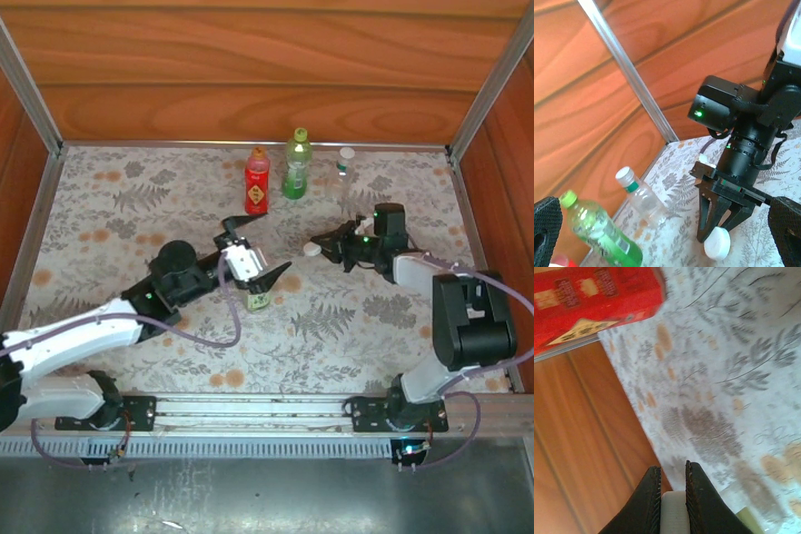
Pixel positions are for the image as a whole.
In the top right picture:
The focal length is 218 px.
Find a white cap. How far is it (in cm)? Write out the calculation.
Pixel: (717, 243)
Endpoints: (709, 257), (727, 232)
Apparent size = √((727 - 709)² + (257 - 232)²) = 31 px
Real size ≈ 3.9 cm
Depth = focal length × real size / apparent size = 218 × 3.9 / 31 = 27.4 cm
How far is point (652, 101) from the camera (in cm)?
85.9
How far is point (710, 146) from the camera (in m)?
0.691
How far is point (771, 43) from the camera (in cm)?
54.4
